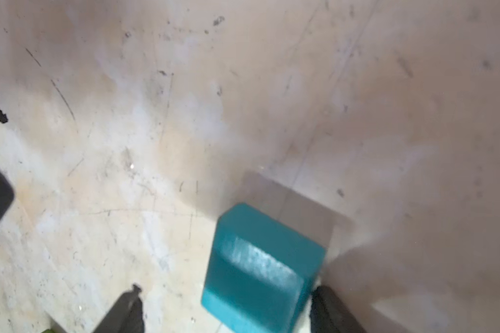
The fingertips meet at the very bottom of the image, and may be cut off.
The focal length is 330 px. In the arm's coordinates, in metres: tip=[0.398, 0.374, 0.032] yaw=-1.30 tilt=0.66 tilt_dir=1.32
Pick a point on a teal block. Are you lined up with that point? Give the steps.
Teal block: pixel (266, 262)
Spot straight below the gripper: (230, 311)
Error right in the image: about 0.011 m
Error up in the image: about 0.018 m
Image right, in the arm's axes = (cos(yaw), sin(yaw)) = (cos(-1.30), sin(-1.30)) = (0.267, -0.964)
Image up, in the arm's axes = (-sin(yaw), cos(yaw)) = (0.964, 0.267)
Move = error right * image right + error up * image up = 0.011 * (0.267, -0.964) + 0.018 * (0.964, 0.267) = (0.020, -0.006) m
Target = tip + move = (0.398, 0.374) + (0.020, -0.006) = (0.418, 0.368) m
Length of the move = sqrt(0.020^2 + (-0.006)^2) = 0.021 m
Lined up (within 0.02 m)? 0.021 >= 0.02, so no
